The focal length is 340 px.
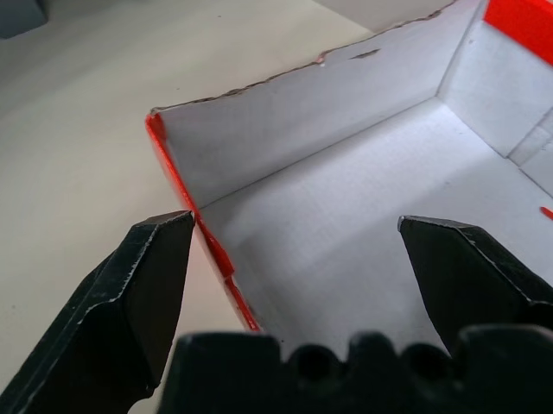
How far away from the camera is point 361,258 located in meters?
0.182

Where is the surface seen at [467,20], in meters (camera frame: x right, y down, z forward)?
(0.110, -0.105, 0.189)

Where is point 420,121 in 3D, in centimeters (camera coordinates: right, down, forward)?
(10.1, -5.8, 23.0)

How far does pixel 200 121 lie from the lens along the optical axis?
0.480 ft

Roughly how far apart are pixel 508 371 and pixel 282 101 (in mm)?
140

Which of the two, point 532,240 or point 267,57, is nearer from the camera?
point 532,240

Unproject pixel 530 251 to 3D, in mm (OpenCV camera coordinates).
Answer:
(141, 25, 183)

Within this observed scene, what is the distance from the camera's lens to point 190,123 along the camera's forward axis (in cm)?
14.5

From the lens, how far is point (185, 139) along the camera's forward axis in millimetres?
150

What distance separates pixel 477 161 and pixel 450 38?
0.077 m

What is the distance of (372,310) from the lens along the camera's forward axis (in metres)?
0.166

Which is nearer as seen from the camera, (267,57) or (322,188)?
(322,188)

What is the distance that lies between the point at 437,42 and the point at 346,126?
0.224 ft

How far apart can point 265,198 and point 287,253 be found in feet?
0.118

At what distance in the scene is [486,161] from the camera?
0.214m

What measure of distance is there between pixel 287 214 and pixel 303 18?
0.203m

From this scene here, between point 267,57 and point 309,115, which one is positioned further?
point 267,57

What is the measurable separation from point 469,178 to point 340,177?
0.264 feet

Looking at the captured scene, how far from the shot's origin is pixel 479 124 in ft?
0.713

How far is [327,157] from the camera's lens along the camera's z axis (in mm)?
215

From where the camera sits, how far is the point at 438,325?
0.083 m
